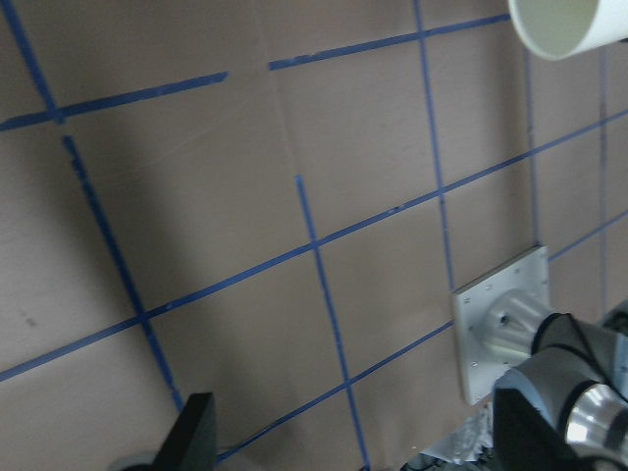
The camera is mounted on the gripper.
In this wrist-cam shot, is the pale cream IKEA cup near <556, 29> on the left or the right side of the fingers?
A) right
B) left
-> A
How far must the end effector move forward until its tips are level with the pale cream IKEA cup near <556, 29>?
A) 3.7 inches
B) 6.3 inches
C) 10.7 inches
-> B
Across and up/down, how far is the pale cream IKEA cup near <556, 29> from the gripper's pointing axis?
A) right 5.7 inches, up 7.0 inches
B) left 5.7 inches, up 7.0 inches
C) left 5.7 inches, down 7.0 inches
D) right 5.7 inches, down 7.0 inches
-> A
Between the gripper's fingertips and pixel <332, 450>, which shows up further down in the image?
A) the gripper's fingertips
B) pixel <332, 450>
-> B
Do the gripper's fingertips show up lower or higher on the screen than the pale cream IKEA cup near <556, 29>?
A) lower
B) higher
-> A
